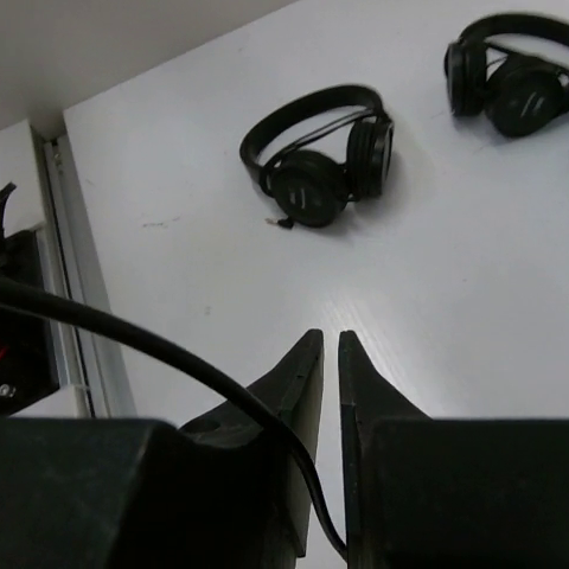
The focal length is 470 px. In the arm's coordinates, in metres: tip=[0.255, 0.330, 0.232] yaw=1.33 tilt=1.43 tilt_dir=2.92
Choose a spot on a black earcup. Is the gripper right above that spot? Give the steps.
Black earcup: at (307, 184)
Where the gripper would land: (386, 465)
Error right in the picture ≈ -0.052 m
Error up in the picture ≈ 0.213 m
Picture right, in the arm's axes = (cos(yaw), sin(yaw)) = (cos(1.33), sin(1.33)) = (0.238, 0.971)
Picture up, in the arm's axes = (-sin(yaw), cos(yaw)) = (-0.971, 0.238)
Move = error right · picture right + error up · picture up = -0.052 · (0.238, 0.971) + 0.213 · (-0.971, 0.238) = (-0.219, 0.000) m
Target = tip + move = (0.255, 0.330) + (-0.219, 0.000) = (0.036, 0.330) m
Length of the move = √((-0.219)² + 0.000²) = 0.219 m
Lined up (within 0.02 m)? 0.219 ≥ 0.02, so no
